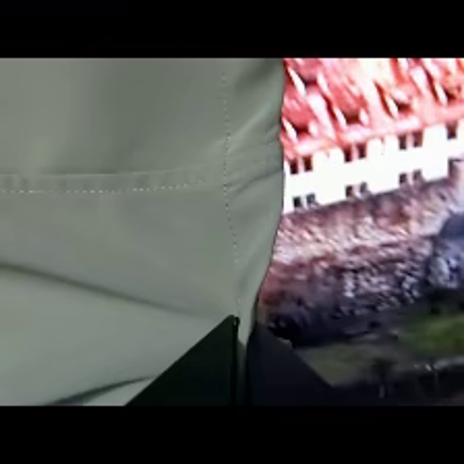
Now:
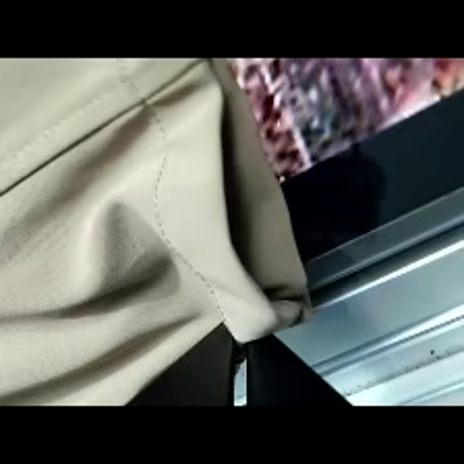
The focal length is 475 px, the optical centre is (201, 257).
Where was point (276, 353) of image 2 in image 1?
on the gripper
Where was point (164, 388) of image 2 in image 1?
on the gripper
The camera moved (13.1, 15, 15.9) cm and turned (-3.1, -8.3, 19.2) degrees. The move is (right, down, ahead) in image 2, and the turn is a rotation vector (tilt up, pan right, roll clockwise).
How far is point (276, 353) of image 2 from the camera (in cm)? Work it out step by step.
Same point in image 1: it moves with the camera, so can't triangulate
Depth ≈ 13.1 cm
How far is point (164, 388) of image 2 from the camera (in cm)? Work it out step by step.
Same point in image 1: it moves with the camera, so can't triangulate
Depth ≈ 11.0 cm
